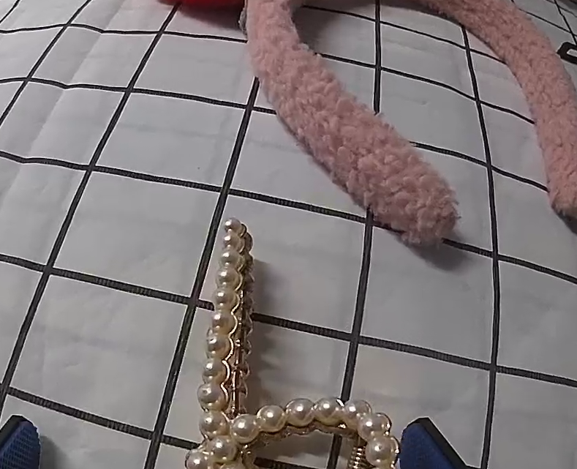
[request] So how far away from us is the spot at (531, 274) in this picture? Round it.
[reply] 14 centimeters.
[request] Locate the pink fuzzy headband with one point.
[reply] (319, 105)
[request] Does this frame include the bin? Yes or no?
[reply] No.
